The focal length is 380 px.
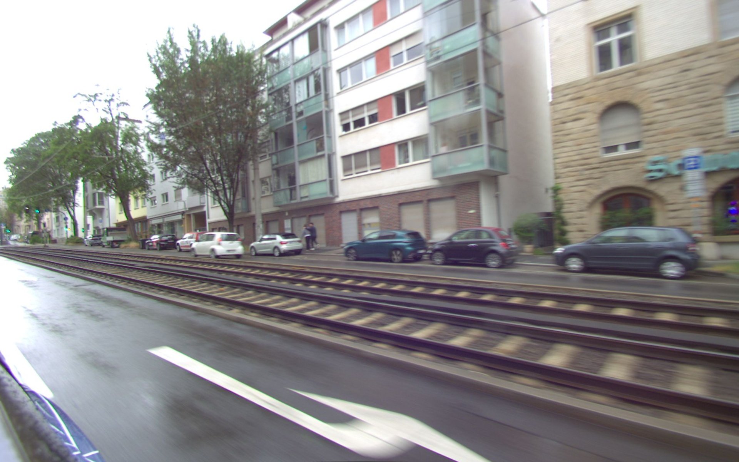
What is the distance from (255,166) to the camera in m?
27.4

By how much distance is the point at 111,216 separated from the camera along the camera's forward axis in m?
60.7

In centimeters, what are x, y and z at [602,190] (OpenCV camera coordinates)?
(963, -155, 1551)

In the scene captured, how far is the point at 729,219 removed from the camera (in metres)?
13.2

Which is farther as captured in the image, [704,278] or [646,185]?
[646,185]

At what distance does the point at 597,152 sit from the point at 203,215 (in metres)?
39.2

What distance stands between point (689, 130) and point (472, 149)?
8.02 m

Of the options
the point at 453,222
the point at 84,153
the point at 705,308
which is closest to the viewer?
the point at 705,308

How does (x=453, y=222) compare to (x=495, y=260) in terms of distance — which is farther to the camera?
(x=453, y=222)

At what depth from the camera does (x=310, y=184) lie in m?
26.6

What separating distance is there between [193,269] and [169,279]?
2219 millimetres

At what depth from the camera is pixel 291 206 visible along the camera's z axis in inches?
1135

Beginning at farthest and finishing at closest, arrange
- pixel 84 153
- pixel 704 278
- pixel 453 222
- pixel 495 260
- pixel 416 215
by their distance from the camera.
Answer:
pixel 84 153 > pixel 416 215 > pixel 453 222 > pixel 495 260 > pixel 704 278

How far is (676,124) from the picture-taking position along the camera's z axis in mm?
12064

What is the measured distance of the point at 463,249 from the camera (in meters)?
14.7

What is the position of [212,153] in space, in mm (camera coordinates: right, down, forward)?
(-10398, -5060, 26342)

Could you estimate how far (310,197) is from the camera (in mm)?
26779

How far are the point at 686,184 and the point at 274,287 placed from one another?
15.0 metres

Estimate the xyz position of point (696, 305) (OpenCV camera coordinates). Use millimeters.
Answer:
(5750, 1276, 6636)

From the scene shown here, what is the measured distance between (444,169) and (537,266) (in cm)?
729

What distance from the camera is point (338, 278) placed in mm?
12552

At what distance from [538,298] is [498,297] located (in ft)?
2.78

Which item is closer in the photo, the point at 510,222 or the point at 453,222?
the point at 453,222
